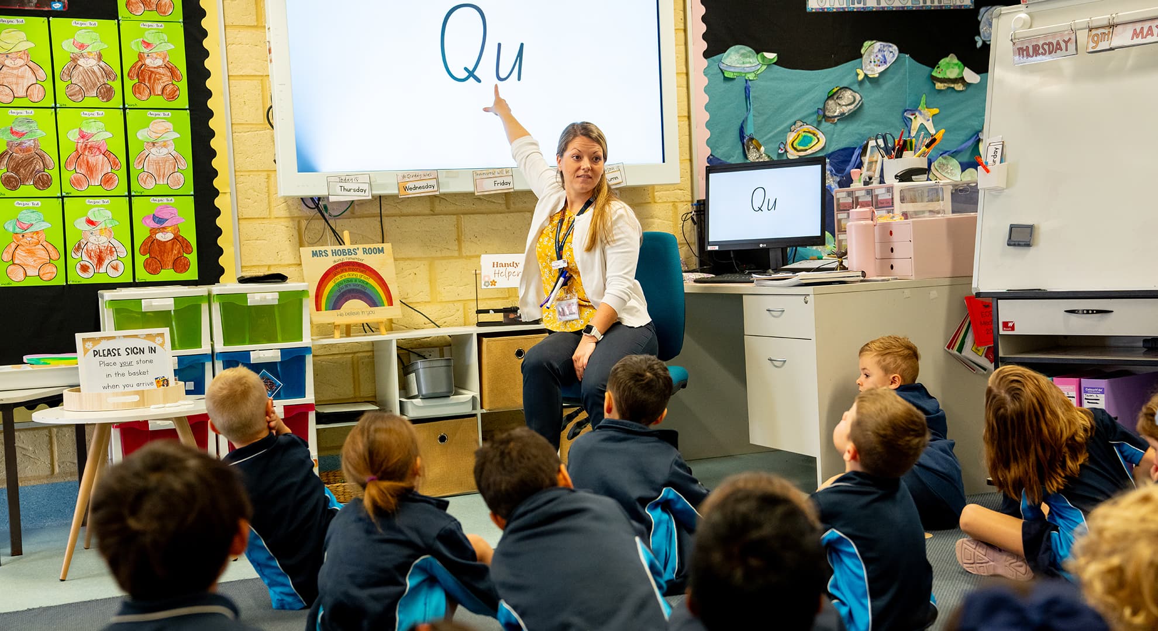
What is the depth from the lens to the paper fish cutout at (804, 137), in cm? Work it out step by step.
Edge pixels: (783, 144), (825, 144)
Real size across the view ≈ 20.2 cm
Size in pixels = 825 - 783 = 42 px
Focal length ≈ 940 px
Distance from the camera = focal length * real size / size in pixels = 940 * 20.2 / 42 = 452.1 cm
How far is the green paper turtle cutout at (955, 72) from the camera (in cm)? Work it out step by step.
Edge pixels: (930, 76), (979, 76)
Real size across the view ≈ 24.8 cm
Size in pixels = 979 - 930 = 49 px
Distance from the camera = focal length * real size / size in pixels = 940 * 24.8 / 49 = 475.8 cm
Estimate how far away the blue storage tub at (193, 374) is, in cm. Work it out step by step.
Edge pixels: (193, 353), (193, 395)
Real size across the view ≈ 14.8 cm
Size in pixels = 395 - 353 = 42 px
Distance from the camera = focal length * real size / size in pixels = 940 * 14.8 / 42 = 331.2 cm
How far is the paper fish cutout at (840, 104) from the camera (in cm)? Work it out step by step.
Edge pixels: (823, 119), (860, 94)
Real size across the view ≈ 22.3 cm
Size in pixels = sqrt((860 - 823)^2 + (119 - 94)^2) = 45 px
Distance from the camera = focal length * real size / size in pixels = 940 * 22.3 / 45 = 465.8 cm
